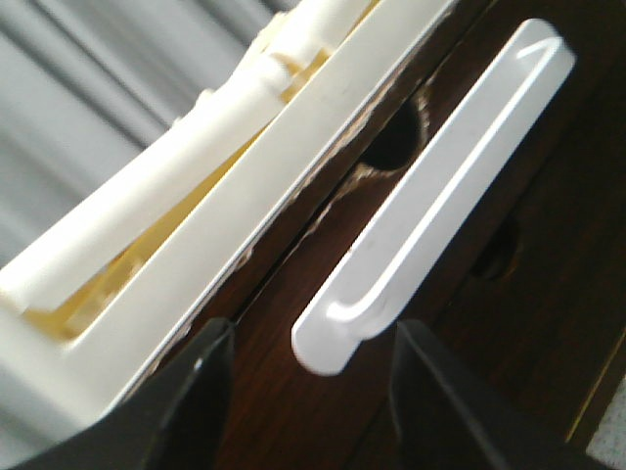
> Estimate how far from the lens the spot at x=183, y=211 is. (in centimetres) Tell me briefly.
20.9 cm or so.
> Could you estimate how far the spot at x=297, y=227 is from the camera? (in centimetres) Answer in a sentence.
The camera is 21.2 cm from the spot at x=297, y=227.
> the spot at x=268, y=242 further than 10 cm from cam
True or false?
true
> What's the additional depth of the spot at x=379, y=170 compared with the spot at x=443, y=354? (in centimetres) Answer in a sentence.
Depth difference is 13.3 cm.
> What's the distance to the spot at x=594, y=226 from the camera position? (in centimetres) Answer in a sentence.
That's 26.5 cm.
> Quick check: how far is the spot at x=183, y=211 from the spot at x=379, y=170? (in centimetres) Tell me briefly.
approx 9.1 cm
